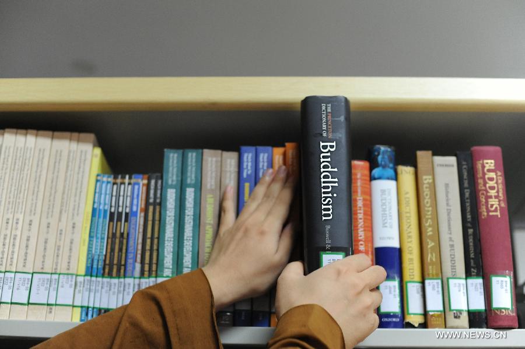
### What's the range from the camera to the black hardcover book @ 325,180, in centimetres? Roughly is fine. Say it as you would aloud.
ninety-three centimetres

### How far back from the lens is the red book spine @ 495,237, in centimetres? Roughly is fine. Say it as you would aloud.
ninety-four centimetres

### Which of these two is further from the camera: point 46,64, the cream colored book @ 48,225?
point 46,64

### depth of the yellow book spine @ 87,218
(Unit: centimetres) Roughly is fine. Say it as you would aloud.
ninety-nine centimetres

